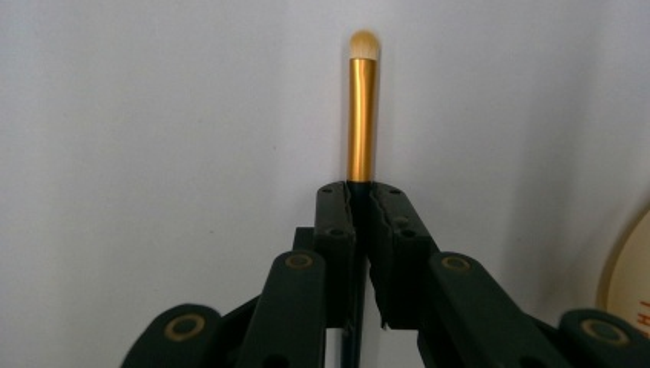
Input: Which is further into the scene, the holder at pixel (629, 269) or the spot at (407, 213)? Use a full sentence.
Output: As for the holder at pixel (629, 269) and the spot at (407, 213), the farther away is the holder at pixel (629, 269).
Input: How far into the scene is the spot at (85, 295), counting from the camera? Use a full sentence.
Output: Relative to the camera, the spot at (85, 295) sits at a depth of 11.2 centimeters.
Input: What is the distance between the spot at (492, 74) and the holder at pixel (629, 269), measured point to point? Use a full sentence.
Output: Between the spot at (492, 74) and the holder at pixel (629, 269), the distance is 7.3 centimeters.
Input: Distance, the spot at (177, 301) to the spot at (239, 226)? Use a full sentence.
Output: The straight-line distance between the spot at (177, 301) and the spot at (239, 226) is 3.5 centimeters.
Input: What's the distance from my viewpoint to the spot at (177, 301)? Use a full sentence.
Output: Measured from the camera, the spot at (177, 301) is 11.3 centimeters away.
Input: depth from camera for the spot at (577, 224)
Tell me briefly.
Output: The scene depth at the spot at (577, 224) is 10.9 centimeters.
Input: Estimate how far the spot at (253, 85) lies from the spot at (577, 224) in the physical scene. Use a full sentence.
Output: As the crow flies, the spot at (577, 224) to the spot at (253, 85) is 11.4 centimeters.
